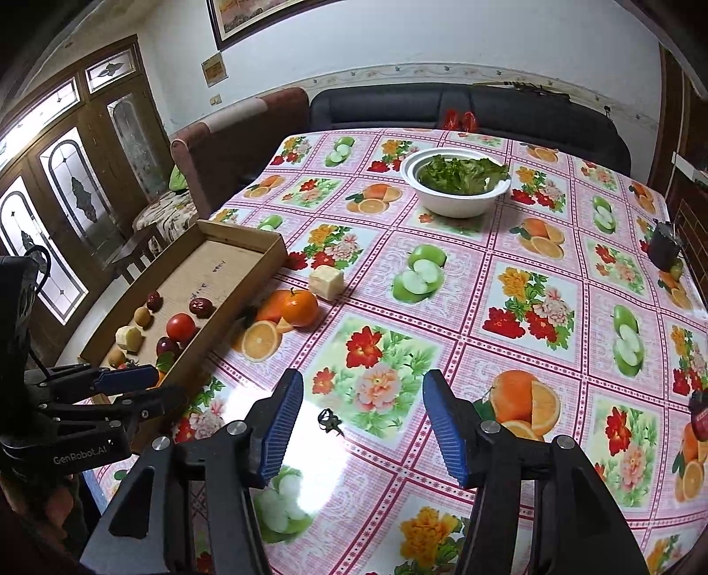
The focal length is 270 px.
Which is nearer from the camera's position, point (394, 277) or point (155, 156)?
point (394, 277)

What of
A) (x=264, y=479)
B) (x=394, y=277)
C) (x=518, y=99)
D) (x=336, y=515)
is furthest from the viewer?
(x=518, y=99)

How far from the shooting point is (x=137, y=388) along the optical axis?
154 mm

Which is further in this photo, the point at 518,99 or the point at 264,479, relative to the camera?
the point at 518,99

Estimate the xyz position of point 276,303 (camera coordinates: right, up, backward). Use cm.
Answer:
(-9.3, 0.2, -28.9)

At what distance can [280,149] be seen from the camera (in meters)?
0.54

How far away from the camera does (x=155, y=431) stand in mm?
195

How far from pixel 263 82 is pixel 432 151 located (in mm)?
2066

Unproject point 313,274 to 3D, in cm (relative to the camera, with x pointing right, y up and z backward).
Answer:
(-4.8, 3.0, -26.6)

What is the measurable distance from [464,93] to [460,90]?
0.107 feet

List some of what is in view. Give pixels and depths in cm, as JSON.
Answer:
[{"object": "white bowl", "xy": [455, 205], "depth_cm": 29.9}]

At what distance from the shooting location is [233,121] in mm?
1105

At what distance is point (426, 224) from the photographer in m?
0.33

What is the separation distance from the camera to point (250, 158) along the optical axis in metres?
1.32

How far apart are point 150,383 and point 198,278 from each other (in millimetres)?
205

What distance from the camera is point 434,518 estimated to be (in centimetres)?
13.6

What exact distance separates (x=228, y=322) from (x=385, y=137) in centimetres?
43.6

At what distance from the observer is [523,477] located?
60 millimetres
